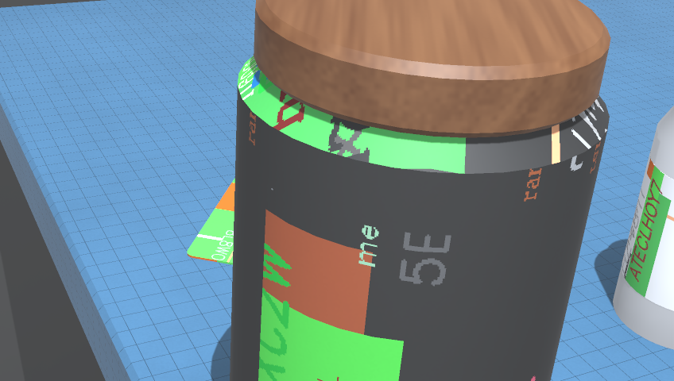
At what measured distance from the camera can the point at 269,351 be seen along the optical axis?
22.3 centimetres

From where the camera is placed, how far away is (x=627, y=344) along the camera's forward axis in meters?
0.330

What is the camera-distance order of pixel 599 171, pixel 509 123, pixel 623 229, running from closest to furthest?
pixel 509 123 → pixel 623 229 → pixel 599 171

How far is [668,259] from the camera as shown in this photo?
31.8 centimetres

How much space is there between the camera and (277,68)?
197 millimetres

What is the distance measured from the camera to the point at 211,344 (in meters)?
0.313

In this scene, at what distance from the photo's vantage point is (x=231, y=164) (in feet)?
1.402

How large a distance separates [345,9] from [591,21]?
0.178ft

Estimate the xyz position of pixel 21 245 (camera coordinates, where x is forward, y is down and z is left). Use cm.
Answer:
(67.1, 3.9, 22.0)

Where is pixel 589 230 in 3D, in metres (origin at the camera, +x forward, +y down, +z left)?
(0.399, 0.017, -0.105)

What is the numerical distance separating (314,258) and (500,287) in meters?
0.040

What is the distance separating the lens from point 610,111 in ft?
1.688

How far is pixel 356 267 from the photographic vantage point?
19.8cm

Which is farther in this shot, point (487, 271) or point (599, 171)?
point (599, 171)

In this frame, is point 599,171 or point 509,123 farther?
point 599,171

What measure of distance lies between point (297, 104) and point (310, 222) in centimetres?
2.5

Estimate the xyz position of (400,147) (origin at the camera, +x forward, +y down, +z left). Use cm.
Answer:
(18.6, -0.8, -1.2)

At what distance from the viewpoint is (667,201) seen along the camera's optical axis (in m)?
0.313

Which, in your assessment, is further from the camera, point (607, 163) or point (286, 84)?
point (607, 163)

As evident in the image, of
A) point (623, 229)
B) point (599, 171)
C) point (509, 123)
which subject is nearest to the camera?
point (509, 123)

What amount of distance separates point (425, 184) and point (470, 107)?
0.056 feet

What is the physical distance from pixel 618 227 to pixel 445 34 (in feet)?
0.766

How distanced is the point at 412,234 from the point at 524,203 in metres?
0.023
